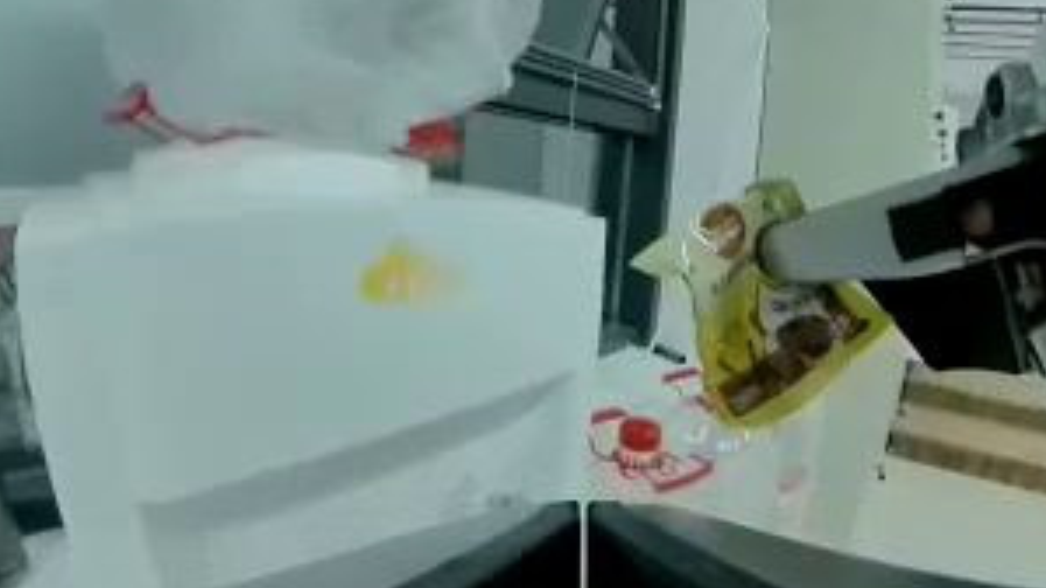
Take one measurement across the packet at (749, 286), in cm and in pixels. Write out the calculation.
True span ≈ 8.1 cm
Opposite edges: (704, 215), (817, 391)
Span in the image = √((817 − 704)² + (391 − 215)²) = 209 px
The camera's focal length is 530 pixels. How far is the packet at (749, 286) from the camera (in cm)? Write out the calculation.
Distance from the camera = focal length × true span ÷ span in the image = 530 × 8.1 ÷ 209 = 20.5 cm
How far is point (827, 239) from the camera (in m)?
0.183
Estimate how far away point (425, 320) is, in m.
0.247
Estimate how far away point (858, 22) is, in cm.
122.3
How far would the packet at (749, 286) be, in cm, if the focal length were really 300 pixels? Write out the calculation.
Distance from the camera = focal length × true span ÷ span in the image = 300 × 8.1 ÷ 209 = 11.6 cm
